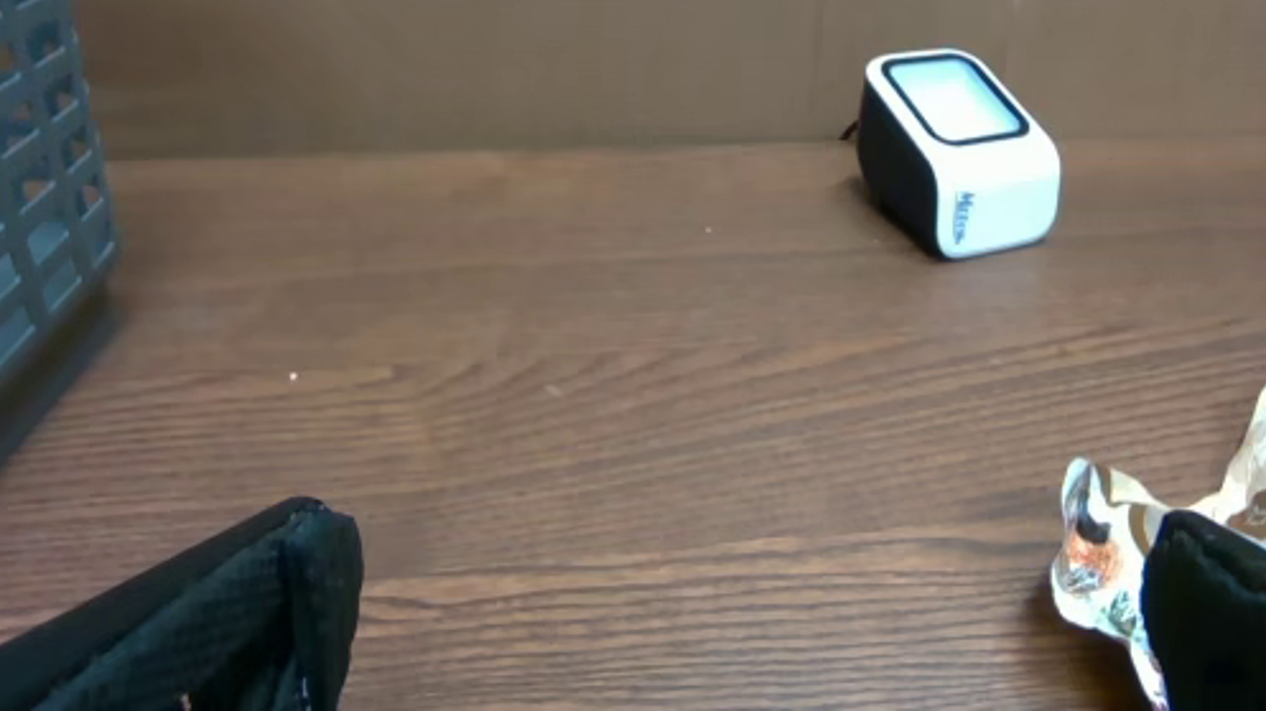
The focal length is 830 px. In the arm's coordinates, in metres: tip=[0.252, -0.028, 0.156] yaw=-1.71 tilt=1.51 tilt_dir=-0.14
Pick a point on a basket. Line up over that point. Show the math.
Basket: at (19, 222)
Going straight down, the gripper lands: below the picture
Gap right in the picture ≈ -0.272 m
Gap up in the picture ≈ 0.210 m
Picture right, in the arm's axes = (cos(yaw), sin(yaw)) = (cos(-1.71), sin(-1.71)) = (-0.139, -0.990)
Picture up, in the arm's axes = (-sin(yaw), cos(yaw)) = (0.990, -0.139)
Move = gap right · picture right + gap up · picture up = -0.272 · (-0.139, -0.990) + 0.210 · (0.990, -0.139) = (0.246, 0.240) m
New position = tip + move = (0.252, -0.028) + (0.246, 0.240) = (0.498, 0.212) m
Length of the move = √(0.246² + 0.240²) = 0.344 m
Lined up before the move (within 0.02 m)? 0.344 ≥ 0.02, so no
